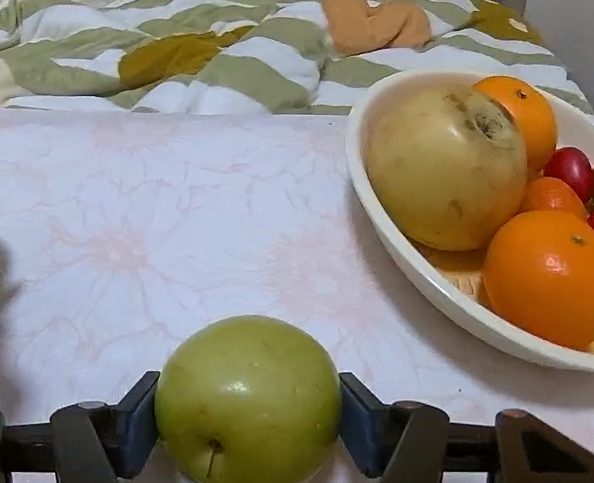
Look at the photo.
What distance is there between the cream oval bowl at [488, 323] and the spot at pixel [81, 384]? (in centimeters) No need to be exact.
15 centimeters

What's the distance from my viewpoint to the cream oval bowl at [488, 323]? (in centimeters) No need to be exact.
16 centimeters

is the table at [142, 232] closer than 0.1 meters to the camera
no

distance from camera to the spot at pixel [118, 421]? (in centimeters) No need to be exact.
10 centimeters

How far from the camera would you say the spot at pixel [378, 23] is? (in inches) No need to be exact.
30 inches

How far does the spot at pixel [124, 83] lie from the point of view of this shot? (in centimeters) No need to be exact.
61 centimeters

